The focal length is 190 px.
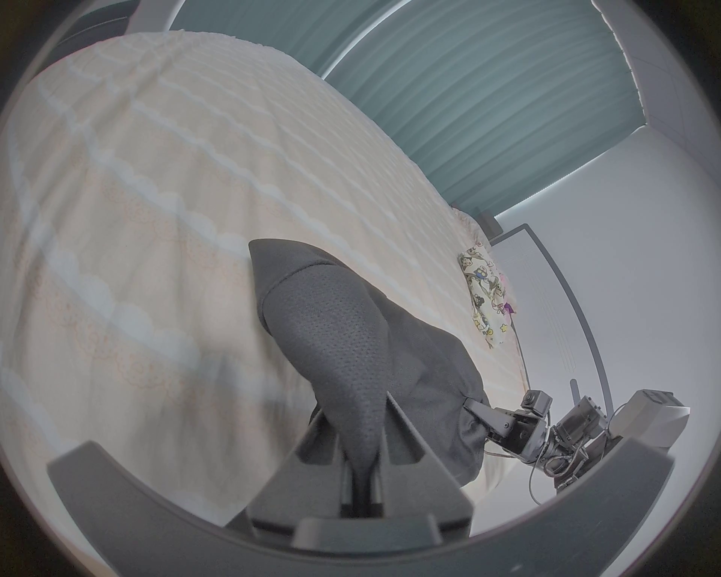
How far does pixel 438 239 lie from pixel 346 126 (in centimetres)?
41.6

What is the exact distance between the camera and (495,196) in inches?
55.75

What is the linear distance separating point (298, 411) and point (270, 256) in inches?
3.69

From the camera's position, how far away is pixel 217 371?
0.084 metres

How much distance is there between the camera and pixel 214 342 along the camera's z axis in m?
0.089

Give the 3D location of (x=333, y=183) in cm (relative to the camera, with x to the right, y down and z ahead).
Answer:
(-3.7, -14.5, 24.8)

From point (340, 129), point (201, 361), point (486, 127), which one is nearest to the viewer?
point (201, 361)

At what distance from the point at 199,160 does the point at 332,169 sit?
191 millimetres

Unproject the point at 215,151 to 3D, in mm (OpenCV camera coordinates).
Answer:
(-135, -128, 131)

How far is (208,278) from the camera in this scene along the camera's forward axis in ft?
0.325

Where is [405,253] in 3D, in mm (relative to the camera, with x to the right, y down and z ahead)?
(74, -57, 311)

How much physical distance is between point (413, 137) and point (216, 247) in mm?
1581

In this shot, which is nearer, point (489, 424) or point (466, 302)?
point (489, 424)

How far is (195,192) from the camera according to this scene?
10.8 cm

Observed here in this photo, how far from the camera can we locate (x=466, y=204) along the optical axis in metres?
1.539

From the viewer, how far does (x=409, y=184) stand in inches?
23.87

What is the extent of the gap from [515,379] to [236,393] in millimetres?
995

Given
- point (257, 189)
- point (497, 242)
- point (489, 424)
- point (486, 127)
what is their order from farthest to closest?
point (497, 242)
point (486, 127)
point (489, 424)
point (257, 189)

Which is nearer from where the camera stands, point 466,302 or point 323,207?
point 323,207

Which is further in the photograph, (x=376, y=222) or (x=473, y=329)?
(x=473, y=329)

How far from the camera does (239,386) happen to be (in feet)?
0.292

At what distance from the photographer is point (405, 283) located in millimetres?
269

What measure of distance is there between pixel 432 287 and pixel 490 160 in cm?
159.3
